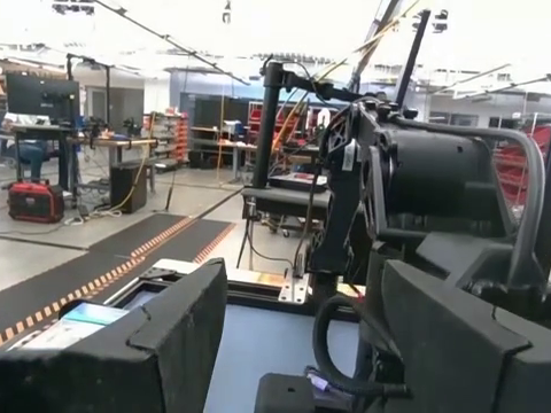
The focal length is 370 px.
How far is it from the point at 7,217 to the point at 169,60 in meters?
2.921

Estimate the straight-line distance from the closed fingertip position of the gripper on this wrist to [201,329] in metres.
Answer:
0.040

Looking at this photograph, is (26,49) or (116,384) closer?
(116,384)

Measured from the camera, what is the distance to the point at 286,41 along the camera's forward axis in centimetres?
491.6

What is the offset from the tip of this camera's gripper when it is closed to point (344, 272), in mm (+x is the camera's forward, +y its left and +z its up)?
(542, -112, -96)

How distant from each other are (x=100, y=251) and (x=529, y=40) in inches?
205.90

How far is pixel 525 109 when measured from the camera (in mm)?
4778

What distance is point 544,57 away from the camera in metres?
4.434

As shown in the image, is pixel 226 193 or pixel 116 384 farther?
pixel 226 193

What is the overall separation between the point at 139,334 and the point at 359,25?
527.4cm

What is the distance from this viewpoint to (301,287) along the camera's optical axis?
782 mm

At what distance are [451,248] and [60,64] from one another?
20.368 feet

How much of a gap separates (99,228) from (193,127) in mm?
2315

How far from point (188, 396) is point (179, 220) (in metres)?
4.220

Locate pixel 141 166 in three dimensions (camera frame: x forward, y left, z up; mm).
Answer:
(4440, 1604, 474)

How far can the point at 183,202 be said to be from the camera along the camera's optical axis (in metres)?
4.852

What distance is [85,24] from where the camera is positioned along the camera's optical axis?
507.6 cm

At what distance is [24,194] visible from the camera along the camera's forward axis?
12.059 feet

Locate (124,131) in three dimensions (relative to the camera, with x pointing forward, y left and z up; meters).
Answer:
(5.132, 2.094, 1.042)

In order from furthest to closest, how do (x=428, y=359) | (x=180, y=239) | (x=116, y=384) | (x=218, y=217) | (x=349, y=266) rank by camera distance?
(x=218, y=217) → (x=180, y=239) → (x=349, y=266) → (x=428, y=359) → (x=116, y=384)

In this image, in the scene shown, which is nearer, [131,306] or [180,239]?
[131,306]

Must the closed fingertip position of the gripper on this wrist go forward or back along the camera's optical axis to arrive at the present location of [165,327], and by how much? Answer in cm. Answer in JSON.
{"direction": "back", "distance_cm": 4.5}

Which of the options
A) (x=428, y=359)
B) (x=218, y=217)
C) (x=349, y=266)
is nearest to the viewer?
(x=428, y=359)

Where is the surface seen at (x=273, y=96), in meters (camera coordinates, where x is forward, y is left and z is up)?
(1.162, 0.006, 0.342)

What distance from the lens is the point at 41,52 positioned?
16.787ft

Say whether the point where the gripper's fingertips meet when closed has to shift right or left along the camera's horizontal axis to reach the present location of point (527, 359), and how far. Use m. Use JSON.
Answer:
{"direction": "right", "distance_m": 0.029}

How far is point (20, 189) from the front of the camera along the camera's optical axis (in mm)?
3663
